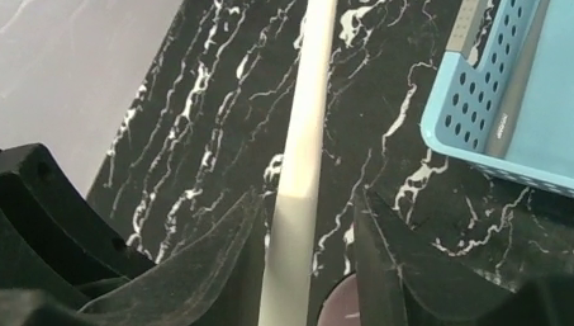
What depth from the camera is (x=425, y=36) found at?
1.486 feet

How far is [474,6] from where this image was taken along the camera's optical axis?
13.32 inches

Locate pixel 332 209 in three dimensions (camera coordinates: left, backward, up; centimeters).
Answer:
(-3.9, -46.1, -3.9)

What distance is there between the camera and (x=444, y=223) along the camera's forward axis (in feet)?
1.310

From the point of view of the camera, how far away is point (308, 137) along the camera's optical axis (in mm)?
139

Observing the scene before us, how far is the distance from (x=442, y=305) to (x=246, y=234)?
2.16 inches

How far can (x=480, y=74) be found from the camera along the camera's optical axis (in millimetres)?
360

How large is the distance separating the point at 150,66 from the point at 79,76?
83mm

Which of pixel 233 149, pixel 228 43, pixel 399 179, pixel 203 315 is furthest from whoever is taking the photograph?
pixel 228 43

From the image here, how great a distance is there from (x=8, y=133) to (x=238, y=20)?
289 millimetres

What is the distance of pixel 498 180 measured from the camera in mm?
385

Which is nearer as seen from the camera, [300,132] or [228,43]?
[300,132]

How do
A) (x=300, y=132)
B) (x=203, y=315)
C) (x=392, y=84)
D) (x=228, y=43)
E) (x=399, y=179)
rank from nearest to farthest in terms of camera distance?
1. (x=203, y=315)
2. (x=300, y=132)
3. (x=399, y=179)
4. (x=392, y=84)
5. (x=228, y=43)

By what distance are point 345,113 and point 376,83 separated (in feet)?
0.125

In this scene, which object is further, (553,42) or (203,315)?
(553,42)

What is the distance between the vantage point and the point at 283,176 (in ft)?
0.477

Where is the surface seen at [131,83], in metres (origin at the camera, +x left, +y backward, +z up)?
(0.191, -0.684, 0.099)

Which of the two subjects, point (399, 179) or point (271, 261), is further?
point (399, 179)

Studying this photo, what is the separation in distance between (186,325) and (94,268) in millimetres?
94

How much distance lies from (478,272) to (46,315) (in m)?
0.372

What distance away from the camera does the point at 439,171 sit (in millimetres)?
413

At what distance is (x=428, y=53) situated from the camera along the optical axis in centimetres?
44.6

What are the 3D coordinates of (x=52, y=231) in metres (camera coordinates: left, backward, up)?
(0.064, -0.155, -0.018)
